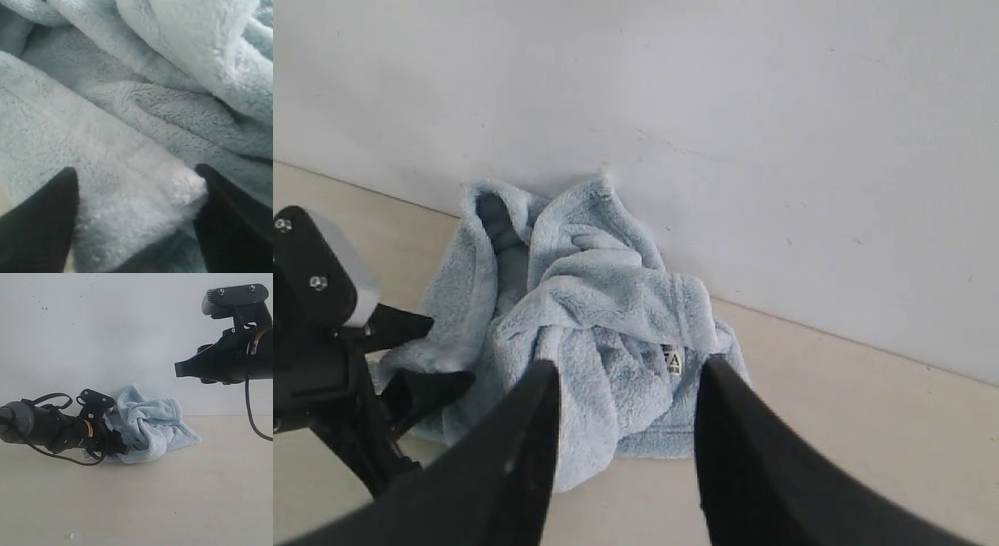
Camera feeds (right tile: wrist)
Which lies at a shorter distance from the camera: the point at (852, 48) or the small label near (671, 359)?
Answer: the point at (852, 48)
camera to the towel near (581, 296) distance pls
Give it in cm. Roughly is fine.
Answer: Somewhere near 37 centimetres.
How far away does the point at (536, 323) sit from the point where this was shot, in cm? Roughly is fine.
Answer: It's about 36 centimetres away.
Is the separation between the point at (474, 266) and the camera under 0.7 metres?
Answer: Yes
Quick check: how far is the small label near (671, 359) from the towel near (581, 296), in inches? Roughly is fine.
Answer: roughly 4 inches
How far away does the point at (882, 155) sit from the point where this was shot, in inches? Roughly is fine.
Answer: Somewhere near 14 inches.
